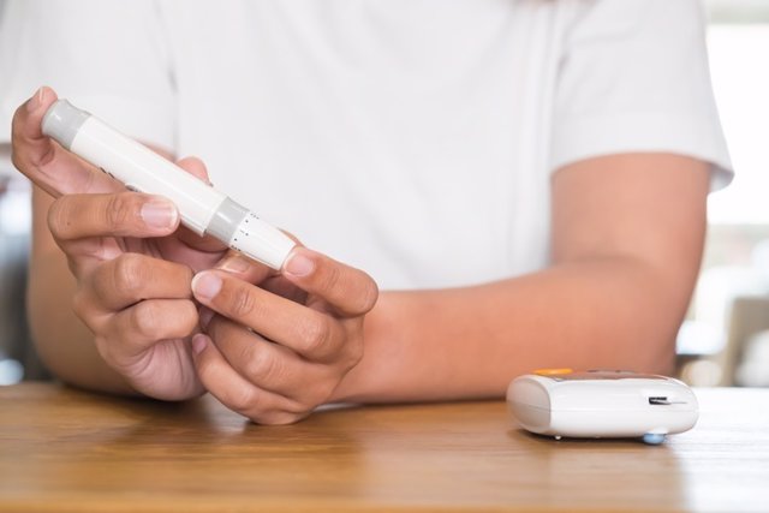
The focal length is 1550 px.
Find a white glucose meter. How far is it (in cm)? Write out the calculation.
Location: (601, 405)
Edges: (507, 400), (697, 410)
Size in pixels = sqrt((697 - 507)^2 + (410 - 400)^2) = 190 px
True size: about 6.9 cm
Distance = focal length * true size / size in pixels = 1550 * 6.9 / 190 = 56.3 cm
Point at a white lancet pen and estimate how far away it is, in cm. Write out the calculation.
Location: (167, 184)
Edges: (47, 112), (285, 256)
Size in pixels = sqrt((285 - 47)^2 + (256 - 112)^2) = 278 px
True size: about 10.3 cm
Distance = focal length * true size / size in pixels = 1550 * 10.3 / 278 = 57.4 cm
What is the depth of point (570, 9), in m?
0.836
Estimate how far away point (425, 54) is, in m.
0.850
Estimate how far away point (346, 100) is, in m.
0.839
